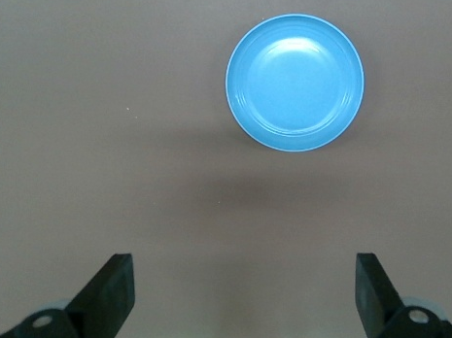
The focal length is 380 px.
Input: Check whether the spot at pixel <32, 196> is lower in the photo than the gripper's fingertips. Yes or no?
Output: No.
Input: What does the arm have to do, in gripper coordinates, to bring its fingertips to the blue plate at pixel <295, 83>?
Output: Right: 0.047 meters / up: 0.082 meters / forward: 0.399 meters.
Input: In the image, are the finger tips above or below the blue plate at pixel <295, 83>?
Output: Below.
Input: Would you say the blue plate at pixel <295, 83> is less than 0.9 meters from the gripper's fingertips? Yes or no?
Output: Yes.
